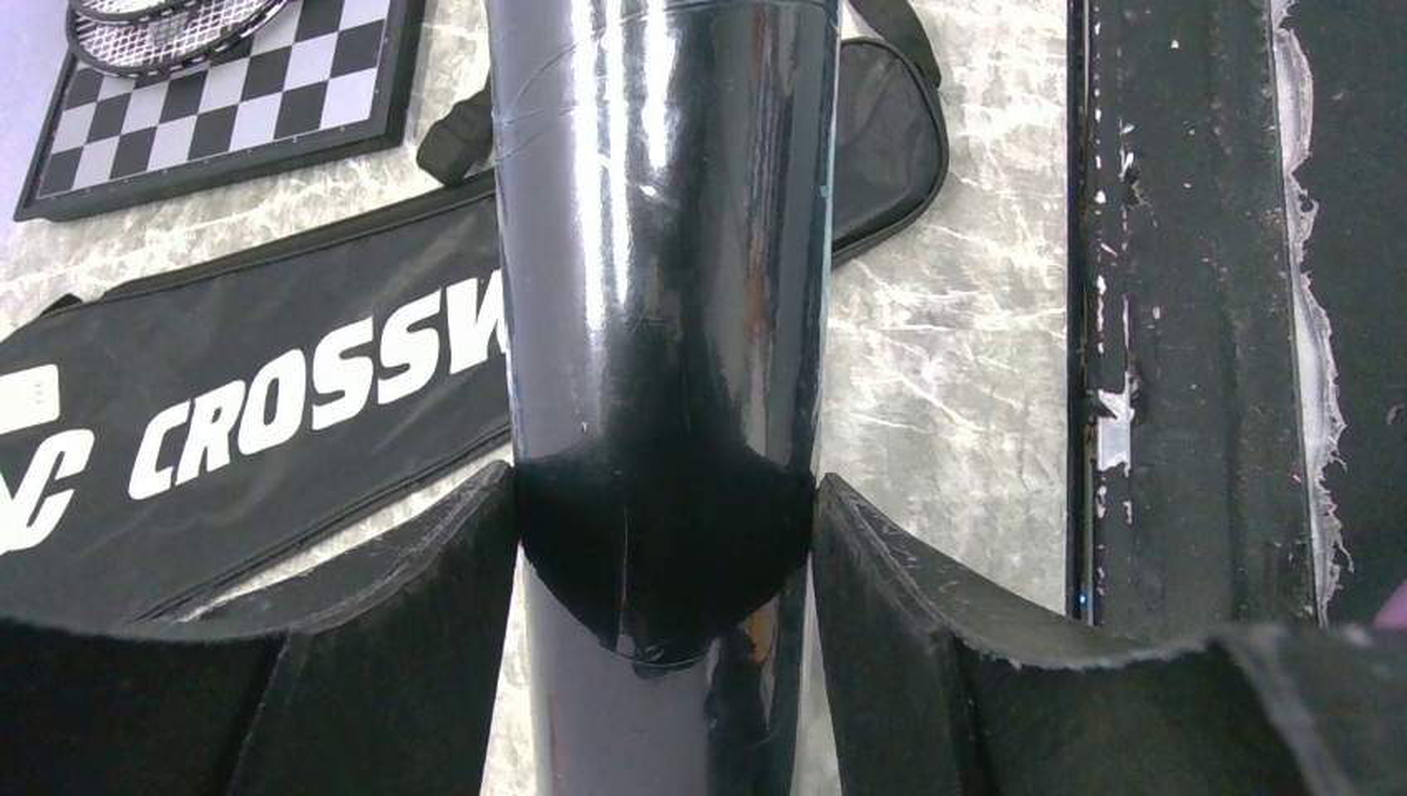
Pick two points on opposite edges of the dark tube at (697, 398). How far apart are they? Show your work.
Real size: about 5.7 cm
Endpoints: (511, 398), (818, 398)
Size in the image = 818 - 511 = 307 px
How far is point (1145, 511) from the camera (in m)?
0.248
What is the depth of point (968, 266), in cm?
29.3
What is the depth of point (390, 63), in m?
0.413
